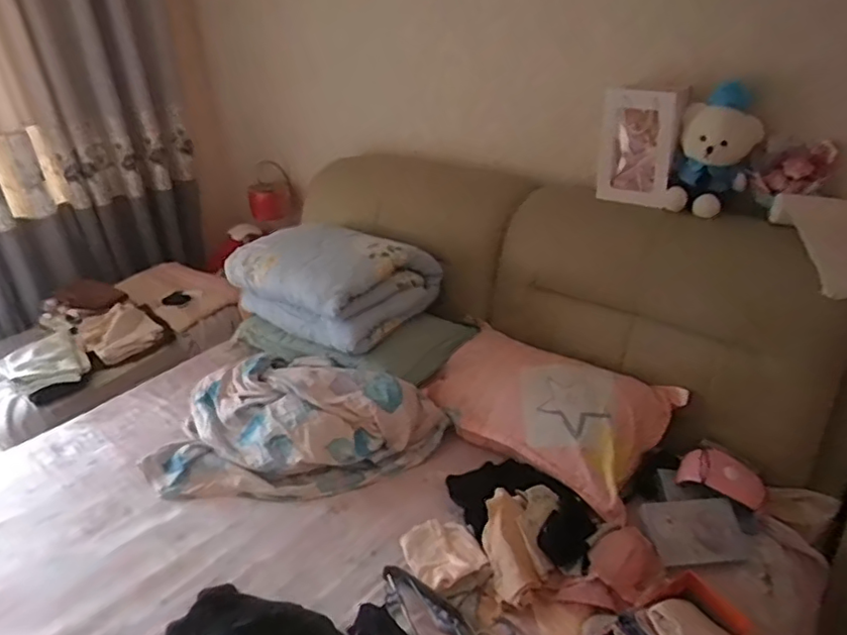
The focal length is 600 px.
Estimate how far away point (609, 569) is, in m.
1.191
